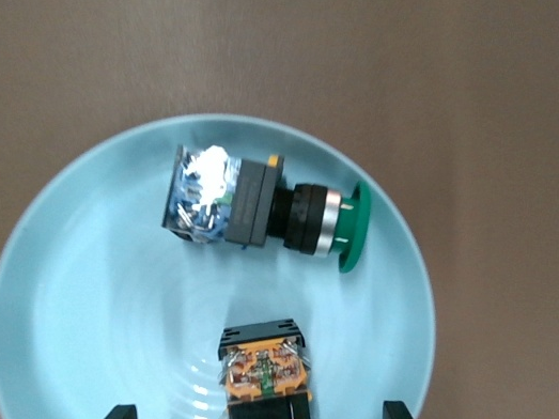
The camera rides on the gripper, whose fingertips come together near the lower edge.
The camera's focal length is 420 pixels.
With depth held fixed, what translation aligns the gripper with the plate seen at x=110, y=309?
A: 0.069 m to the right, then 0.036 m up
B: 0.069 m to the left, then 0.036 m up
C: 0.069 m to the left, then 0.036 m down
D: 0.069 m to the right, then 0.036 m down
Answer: B
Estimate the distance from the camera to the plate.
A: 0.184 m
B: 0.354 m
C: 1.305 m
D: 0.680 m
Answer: A
